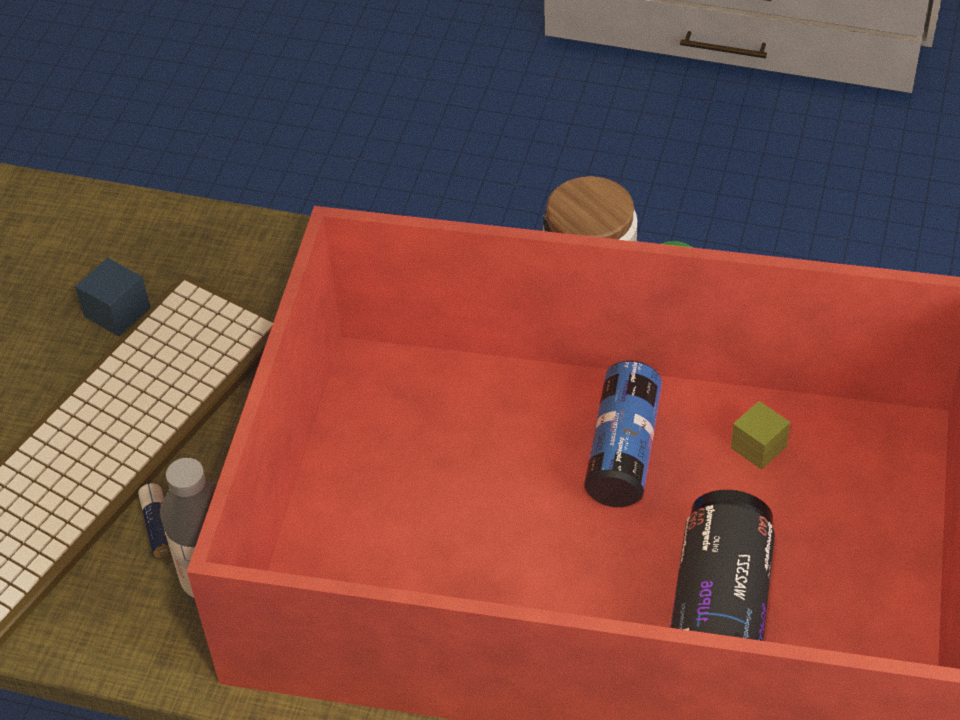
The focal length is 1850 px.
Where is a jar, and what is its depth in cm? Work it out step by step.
Pixel: (725, 566)
Edges: (681, 555), (770, 568)
Size in the image = √((770 − 681)² + (568 − 555)²) = 90 px
Physical size ≈ 7.4 cm
Distance = focal length × physical size ÷ size in the image = 1850 × 7.4 ÷ 90 = 152.1 cm
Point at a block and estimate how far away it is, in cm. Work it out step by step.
Pixel: (760, 435)
Edges: (738, 419), (782, 450)
Size in the image = √((782 − 738)² + (450 − 419)²) = 54 px
Physical size ≈ 5.1 cm
Distance = focal length × physical size ÷ size in the image = 1850 × 5.1 ÷ 54 = 174.7 cm
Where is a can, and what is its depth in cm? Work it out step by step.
Pixel: (623, 434)
Edges: (610, 506), (638, 361)
Size in the image = √((638 − 610)² + (506 − 361)²) = 148 px
Physical size ≈ 14.0 cm
Distance = focal length × physical size ÷ size in the image = 1850 × 14.0 ÷ 148 = 175.0 cm
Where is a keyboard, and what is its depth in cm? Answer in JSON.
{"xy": [117, 434], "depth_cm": 171.1}
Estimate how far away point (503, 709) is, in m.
1.495
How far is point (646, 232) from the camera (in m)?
3.179
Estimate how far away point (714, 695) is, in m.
1.415
